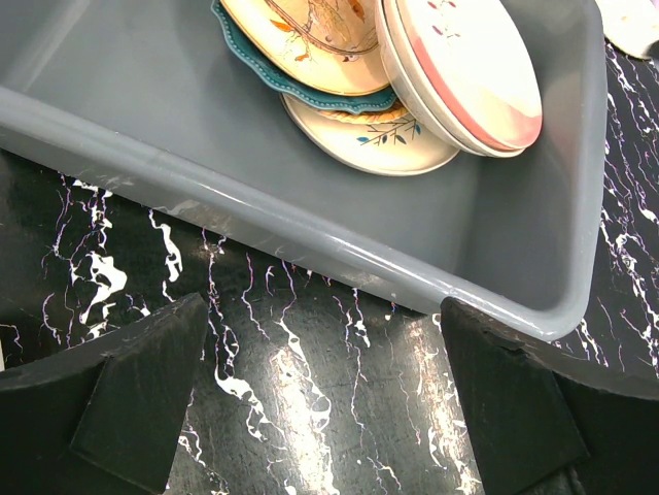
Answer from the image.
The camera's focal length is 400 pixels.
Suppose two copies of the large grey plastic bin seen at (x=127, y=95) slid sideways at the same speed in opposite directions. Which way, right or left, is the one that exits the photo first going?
Left

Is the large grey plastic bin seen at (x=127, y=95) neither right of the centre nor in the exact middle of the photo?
Yes

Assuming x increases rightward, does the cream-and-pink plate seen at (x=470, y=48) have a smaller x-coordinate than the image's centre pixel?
No

